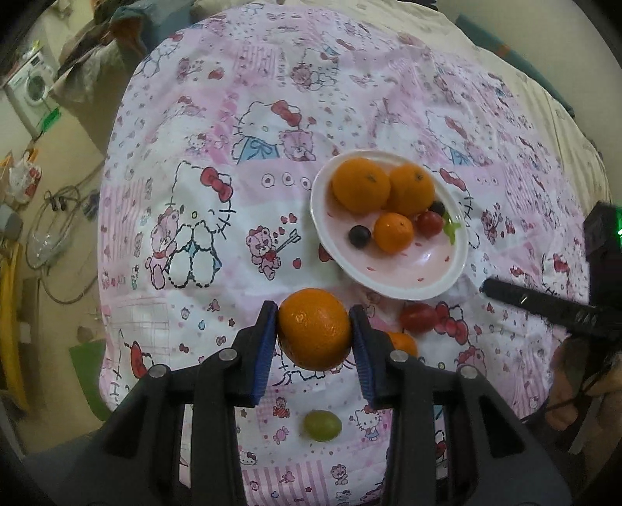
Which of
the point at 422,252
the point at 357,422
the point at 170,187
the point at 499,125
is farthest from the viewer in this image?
the point at 499,125

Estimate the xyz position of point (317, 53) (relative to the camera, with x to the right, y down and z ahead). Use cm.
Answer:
(1.0, -39.0, 35.8)

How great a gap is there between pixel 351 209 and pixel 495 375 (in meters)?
0.27

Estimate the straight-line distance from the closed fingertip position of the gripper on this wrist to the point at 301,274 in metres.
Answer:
0.10

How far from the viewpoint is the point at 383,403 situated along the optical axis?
0.207 ft

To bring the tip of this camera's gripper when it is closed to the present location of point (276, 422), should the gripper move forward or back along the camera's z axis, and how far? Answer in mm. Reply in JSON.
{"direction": "forward", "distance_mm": 35}

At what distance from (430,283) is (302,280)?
13.4 centimetres

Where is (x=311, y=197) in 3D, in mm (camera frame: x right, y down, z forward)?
(0, -54, 242)

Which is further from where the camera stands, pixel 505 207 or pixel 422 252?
pixel 505 207

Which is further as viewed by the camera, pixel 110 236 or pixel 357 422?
pixel 110 236

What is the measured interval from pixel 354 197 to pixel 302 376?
0.589ft

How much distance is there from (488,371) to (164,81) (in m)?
0.60

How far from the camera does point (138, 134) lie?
24.9cm

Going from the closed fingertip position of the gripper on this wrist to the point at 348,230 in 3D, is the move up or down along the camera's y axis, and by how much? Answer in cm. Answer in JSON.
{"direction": "up", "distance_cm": 5.6}

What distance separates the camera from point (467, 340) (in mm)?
221

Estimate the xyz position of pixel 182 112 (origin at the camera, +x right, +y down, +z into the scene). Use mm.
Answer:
(-180, -190, 256)

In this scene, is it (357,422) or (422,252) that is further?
(422,252)

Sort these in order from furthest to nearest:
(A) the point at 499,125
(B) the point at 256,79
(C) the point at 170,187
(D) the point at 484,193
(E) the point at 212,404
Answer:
(A) the point at 499,125
(B) the point at 256,79
(D) the point at 484,193
(C) the point at 170,187
(E) the point at 212,404

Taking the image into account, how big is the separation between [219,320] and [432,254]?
9.59 inches

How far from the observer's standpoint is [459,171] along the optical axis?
31.3 cm

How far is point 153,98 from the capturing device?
25.2cm

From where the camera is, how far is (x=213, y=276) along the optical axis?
19.7 cm

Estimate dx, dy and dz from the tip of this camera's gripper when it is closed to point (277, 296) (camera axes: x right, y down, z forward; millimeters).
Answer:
(-32, 8, 88)

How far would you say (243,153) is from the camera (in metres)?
0.26

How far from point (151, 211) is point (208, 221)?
0.08 m

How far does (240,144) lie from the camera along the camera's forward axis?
0.27m

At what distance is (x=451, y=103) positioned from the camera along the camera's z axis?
1.239 feet
